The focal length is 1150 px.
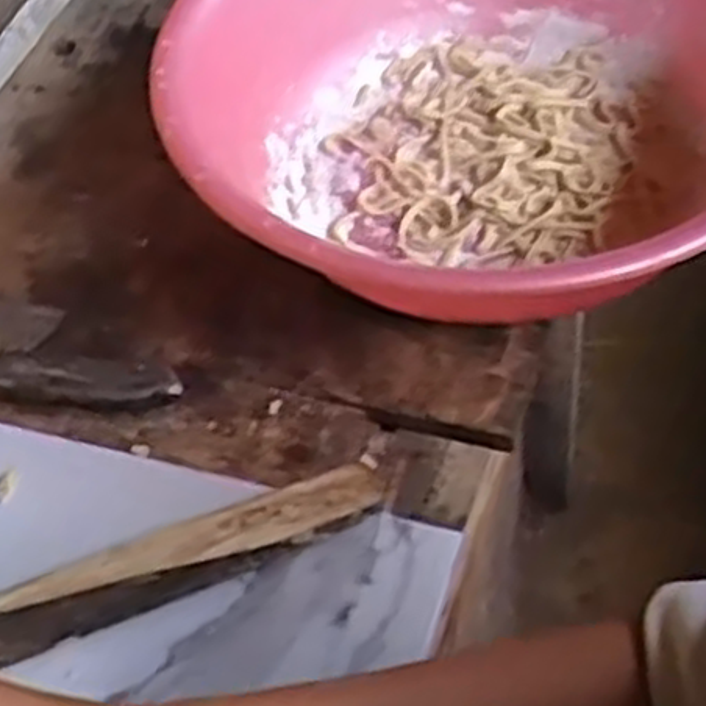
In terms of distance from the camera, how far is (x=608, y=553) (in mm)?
1581

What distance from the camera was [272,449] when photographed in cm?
66.5

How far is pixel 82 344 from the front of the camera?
731mm

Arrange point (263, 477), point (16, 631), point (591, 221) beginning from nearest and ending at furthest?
point (16, 631)
point (263, 477)
point (591, 221)

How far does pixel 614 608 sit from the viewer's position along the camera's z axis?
1.49 metres

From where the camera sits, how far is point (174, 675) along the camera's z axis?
22.42 inches

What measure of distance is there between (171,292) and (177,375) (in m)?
0.08

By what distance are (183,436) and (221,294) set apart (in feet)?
0.37

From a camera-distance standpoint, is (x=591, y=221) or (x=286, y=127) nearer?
(x=591, y=221)

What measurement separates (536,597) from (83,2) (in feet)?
3.20

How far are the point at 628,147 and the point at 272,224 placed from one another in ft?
0.96

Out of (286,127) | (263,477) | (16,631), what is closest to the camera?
(16,631)

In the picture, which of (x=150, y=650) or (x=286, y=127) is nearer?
(x=150, y=650)

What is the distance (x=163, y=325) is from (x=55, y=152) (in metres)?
0.20

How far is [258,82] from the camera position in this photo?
0.78 meters

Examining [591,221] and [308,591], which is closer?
[308,591]

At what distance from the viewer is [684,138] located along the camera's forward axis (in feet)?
2.53

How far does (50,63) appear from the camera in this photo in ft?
2.98

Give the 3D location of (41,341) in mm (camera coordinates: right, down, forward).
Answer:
(-197, -7, 730)

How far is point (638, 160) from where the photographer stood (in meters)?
0.77

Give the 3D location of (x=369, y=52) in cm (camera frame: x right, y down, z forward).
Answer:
(1.2, -22.4, 85.2)

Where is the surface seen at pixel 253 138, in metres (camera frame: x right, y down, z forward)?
(-0.067, -0.145, 0.775)

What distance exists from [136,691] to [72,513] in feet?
0.37
